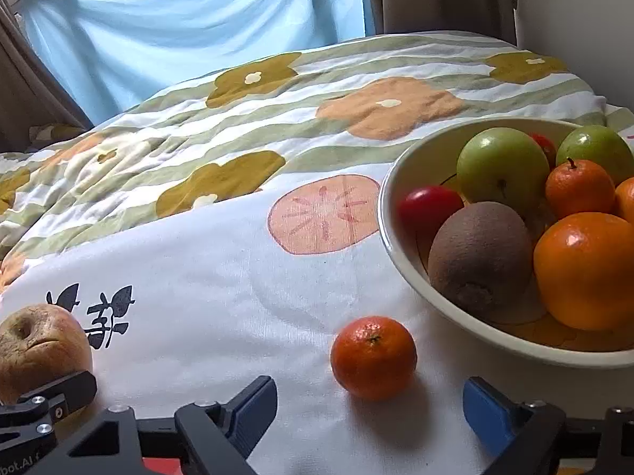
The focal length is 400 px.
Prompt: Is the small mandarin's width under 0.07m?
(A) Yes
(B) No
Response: A

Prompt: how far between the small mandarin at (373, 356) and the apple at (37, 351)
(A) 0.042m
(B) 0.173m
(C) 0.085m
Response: B

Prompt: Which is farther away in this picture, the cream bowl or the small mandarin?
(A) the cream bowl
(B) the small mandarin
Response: B

